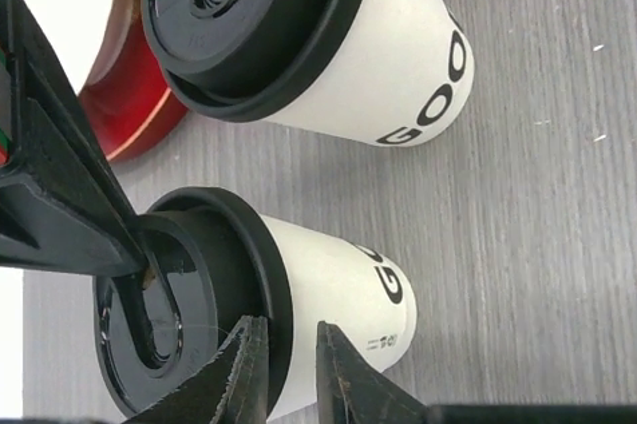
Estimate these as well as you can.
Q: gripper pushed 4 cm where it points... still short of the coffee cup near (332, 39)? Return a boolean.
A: true
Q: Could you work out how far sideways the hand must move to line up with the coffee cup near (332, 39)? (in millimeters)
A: right: 11
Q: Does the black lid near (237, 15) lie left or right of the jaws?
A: left
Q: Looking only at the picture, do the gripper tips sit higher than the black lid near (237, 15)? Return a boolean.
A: false
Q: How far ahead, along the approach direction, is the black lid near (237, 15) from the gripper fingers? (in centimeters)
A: 6.6
